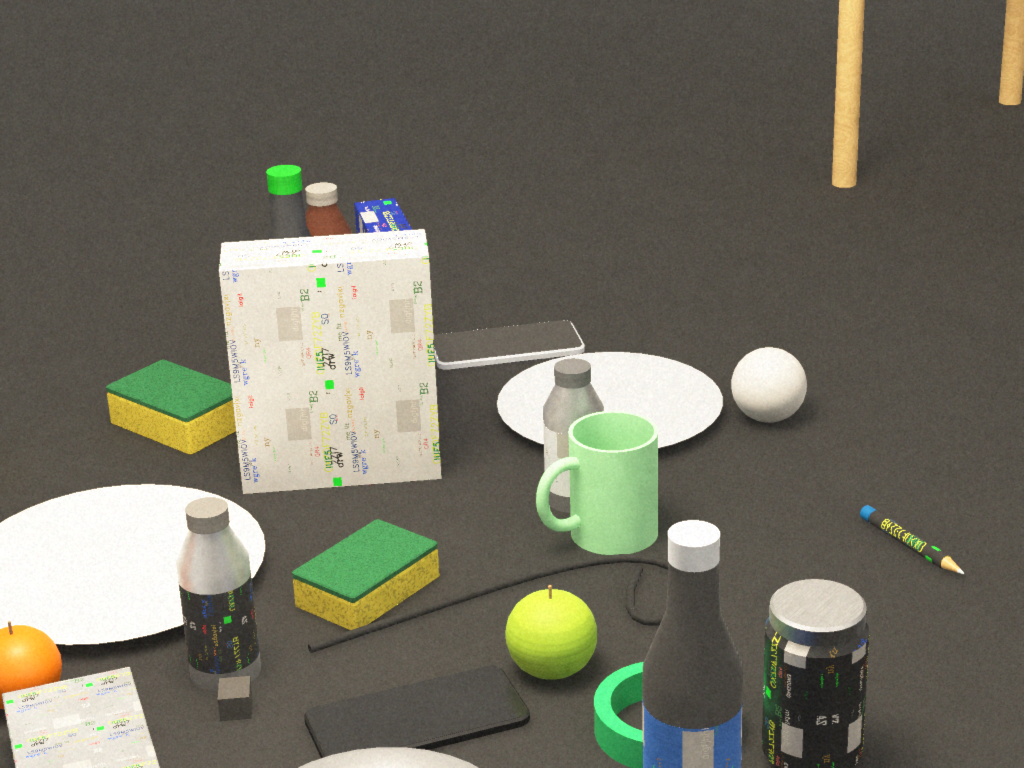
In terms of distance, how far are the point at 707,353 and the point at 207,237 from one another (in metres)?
0.632

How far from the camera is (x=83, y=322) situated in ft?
6.575

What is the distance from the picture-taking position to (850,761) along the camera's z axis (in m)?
1.290

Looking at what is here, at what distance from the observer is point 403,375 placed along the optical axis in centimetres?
163.3

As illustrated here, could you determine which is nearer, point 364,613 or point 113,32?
point 364,613

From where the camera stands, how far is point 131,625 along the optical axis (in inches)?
57.82

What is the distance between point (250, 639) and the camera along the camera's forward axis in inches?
55.31

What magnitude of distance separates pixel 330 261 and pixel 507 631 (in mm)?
363

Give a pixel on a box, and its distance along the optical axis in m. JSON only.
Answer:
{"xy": [331, 360], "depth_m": 1.621}

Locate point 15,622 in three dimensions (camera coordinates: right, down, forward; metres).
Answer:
(-0.374, 0.180, 1.476)

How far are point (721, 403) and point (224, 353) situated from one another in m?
0.501

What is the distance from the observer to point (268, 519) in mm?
1628

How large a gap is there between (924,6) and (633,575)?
1691 mm

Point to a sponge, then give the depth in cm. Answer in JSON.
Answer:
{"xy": [173, 406], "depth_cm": 173.6}

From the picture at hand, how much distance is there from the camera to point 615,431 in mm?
1586

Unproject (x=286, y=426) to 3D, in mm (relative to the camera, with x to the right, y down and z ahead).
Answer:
(-189, 36, 1643)

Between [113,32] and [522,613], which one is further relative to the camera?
[113,32]

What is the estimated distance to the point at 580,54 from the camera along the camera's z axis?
2.791m

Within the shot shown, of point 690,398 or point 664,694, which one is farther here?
point 690,398
